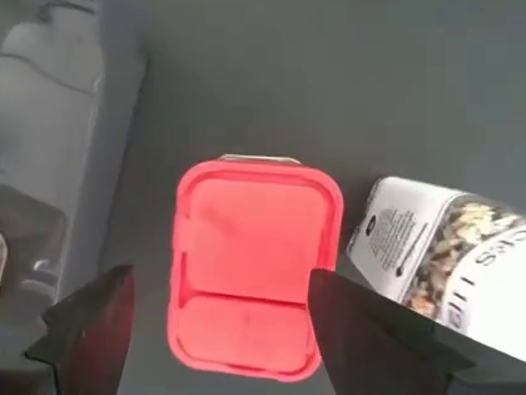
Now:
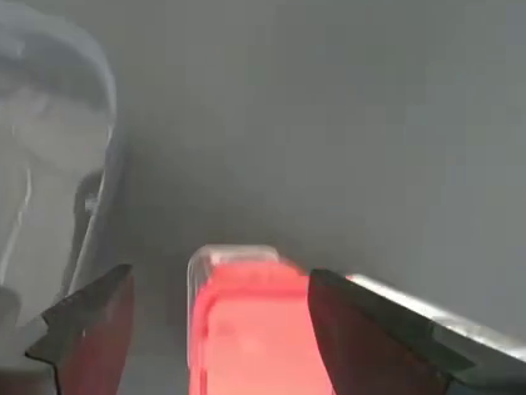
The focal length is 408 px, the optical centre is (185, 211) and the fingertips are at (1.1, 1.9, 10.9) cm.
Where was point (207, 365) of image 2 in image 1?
[188, 249]
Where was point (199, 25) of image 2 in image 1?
out of view
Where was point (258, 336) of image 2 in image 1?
[244, 220]
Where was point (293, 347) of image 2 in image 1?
[281, 235]
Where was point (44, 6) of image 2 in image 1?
out of view
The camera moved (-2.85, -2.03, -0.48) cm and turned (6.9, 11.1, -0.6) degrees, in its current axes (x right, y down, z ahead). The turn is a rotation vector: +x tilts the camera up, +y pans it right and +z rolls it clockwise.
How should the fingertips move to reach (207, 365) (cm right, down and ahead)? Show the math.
Match in image 1: (188, 249)
Lens distortion: small
Corrected for the turn = (188, 249) rotated by (-6.9, -11.1, 0.6) degrees = (107, 300)
Shift in x = 107 − 207 = -100 px
Pixels from centre = 107 − 185 = -78 px
Depth = (focal length × move right − pixels from centre × move ahead) / shift = (408 × (-2.85) − (-78) × (-0.48)) / (-100) = (-1162.8 − 37.44) / (-100) = -1200.24 / (-100) = 12.0 cm
Right of the camera = (x − centre x) × depth / focal length = (207 − 185) × 12.0 / 408 = 0.6 cm
Down from the camera = (y − centre y) × depth / focal length = (365 − 211) × 12.0 / 408 = 4.5 cm
Offset = (right, down, depth) − fingertips = (0.6, 4.5, 12.0) − (1.1, 1.9, 10.9) = (-0.5, 2.6, 1.1) cm
Between the fingers? no
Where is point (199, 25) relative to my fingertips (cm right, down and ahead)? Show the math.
Match in image 1: out of view, so can't triangulate
Depth by eye ≈ 19.8 cm
Right of the camera = (x − centre x) × depth / focal length = (199 − 185) × 19.8 / 408 = 0.7 cm
Down from the camera = (y − centre y) × depth / focal length = (25 − 211) × 19.8 / 408 = -9.0 cm
Offset = (right, down, depth) − fingertips = (0.7, -9.0, 19.8) − (1.1, 1.9, 10.9) = (-0.4, -10.9, 8.9) cm
Between the fingers? no
